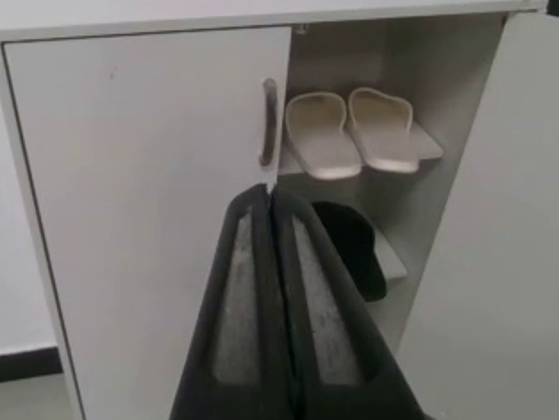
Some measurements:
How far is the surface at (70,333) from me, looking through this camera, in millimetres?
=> The camera is 629 millimetres from the surface at (70,333).
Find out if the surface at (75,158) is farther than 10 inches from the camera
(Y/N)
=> Y
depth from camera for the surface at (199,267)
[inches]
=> It's roughly 25.0 inches from the lens.
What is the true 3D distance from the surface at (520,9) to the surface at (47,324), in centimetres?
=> That's roughly 84.5 centimetres.
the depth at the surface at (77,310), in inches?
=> Approximately 24.1 inches.
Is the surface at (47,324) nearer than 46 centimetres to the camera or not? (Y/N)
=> N
